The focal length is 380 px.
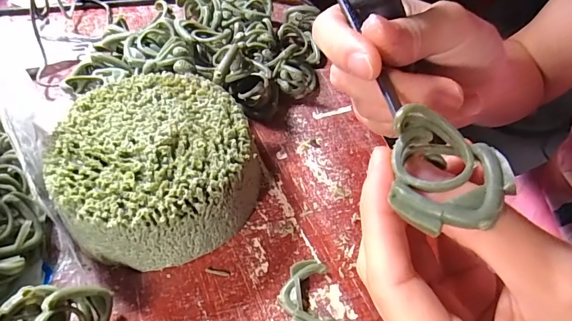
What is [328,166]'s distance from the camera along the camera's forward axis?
9.49 inches

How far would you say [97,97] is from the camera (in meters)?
0.21

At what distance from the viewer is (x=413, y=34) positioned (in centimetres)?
15.1

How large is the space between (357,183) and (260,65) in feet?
0.34

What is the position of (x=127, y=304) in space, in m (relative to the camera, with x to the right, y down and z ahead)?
(-0.078, 0.070, 0.186)

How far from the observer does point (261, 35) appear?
0.27m

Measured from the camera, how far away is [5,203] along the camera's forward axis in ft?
0.61

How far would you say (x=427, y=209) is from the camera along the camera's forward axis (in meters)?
0.11

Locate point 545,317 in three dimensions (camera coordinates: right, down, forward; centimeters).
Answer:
(7.0, 4.2, 10.3)

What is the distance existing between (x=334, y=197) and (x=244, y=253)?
0.06 metres

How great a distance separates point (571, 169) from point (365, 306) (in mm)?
162

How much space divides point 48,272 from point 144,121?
90mm

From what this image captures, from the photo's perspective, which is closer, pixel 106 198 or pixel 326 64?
pixel 106 198

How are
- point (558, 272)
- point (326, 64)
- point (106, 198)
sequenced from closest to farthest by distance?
point (558, 272)
point (106, 198)
point (326, 64)

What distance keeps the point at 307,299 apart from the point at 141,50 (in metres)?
0.18

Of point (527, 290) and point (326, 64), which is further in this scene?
point (326, 64)

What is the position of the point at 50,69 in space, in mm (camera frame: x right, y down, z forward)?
(-175, -67, 283)

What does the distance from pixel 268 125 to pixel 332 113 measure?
0.05 m

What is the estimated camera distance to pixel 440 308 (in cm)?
11.1

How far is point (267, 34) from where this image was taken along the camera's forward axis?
272 millimetres

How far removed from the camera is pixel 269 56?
0.884 ft

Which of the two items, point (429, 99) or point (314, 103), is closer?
point (429, 99)

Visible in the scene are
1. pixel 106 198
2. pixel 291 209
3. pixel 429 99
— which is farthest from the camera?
pixel 291 209
